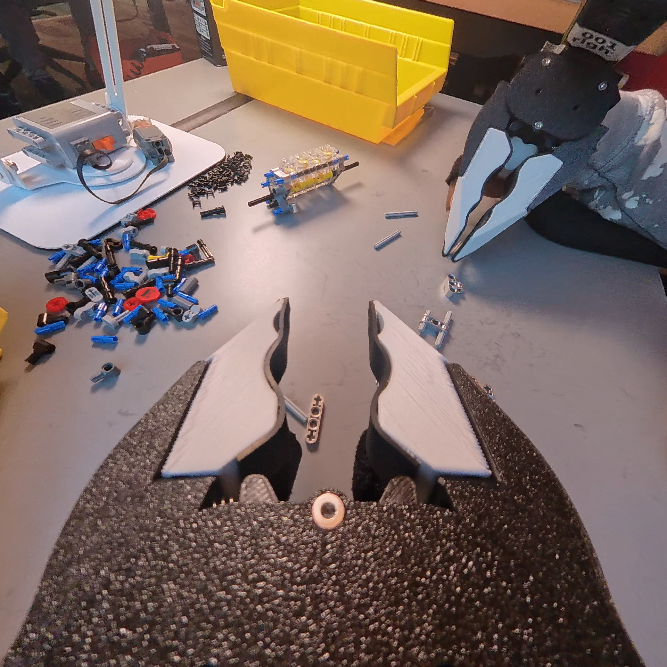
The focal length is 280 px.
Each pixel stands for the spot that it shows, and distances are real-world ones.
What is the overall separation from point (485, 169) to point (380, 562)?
28.4 cm

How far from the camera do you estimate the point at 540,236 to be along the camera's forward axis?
32.1 cm

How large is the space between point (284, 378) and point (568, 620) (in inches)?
6.70

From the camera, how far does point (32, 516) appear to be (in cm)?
14.1

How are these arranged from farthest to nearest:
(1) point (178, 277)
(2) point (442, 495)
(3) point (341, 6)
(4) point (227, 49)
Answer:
(3) point (341, 6) > (4) point (227, 49) > (1) point (178, 277) > (2) point (442, 495)

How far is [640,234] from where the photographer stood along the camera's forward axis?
298 mm

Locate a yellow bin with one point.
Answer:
[335,68]

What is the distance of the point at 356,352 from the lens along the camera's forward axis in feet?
0.698

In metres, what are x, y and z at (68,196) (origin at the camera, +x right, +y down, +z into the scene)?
(-0.254, -0.131, 0.268)

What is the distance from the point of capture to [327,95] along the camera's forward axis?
0.382 meters

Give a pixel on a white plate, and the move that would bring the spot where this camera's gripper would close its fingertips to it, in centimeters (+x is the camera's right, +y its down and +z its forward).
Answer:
[43,209], offset (-26.4, -9.8, 10.2)

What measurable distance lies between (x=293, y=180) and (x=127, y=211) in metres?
0.160

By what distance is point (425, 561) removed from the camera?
0.046 m

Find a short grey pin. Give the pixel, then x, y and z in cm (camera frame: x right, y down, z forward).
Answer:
(296,411), at (-2.4, 5.0, 18.1)

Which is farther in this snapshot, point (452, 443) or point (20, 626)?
point (20, 626)

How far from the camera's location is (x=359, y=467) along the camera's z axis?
16.9 cm

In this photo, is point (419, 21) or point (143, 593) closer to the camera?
point (143, 593)

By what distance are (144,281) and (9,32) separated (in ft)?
8.287

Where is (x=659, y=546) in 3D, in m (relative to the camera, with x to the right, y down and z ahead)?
(0.188, 0.123, 0.162)

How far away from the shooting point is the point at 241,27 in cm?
37.5
